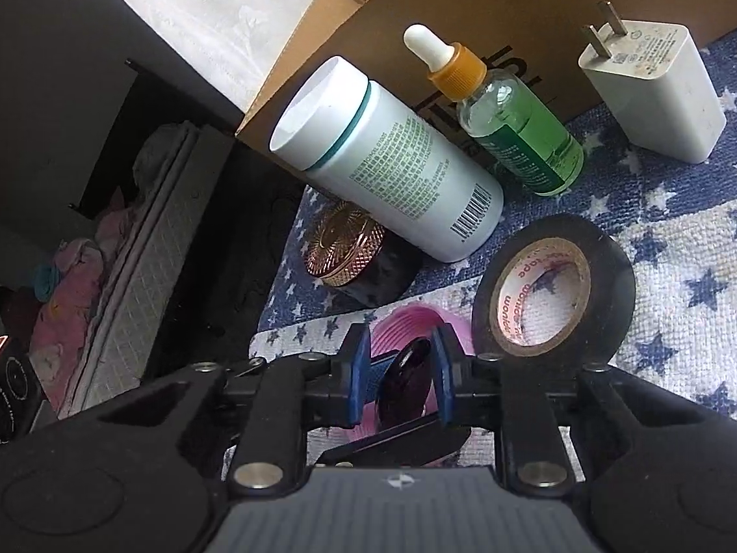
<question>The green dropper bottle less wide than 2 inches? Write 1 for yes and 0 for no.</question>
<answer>1</answer>
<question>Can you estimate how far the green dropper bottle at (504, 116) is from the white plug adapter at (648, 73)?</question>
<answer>About 2.5 inches.</answer>
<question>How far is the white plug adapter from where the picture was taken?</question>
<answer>About 5.4 inches.</answer>
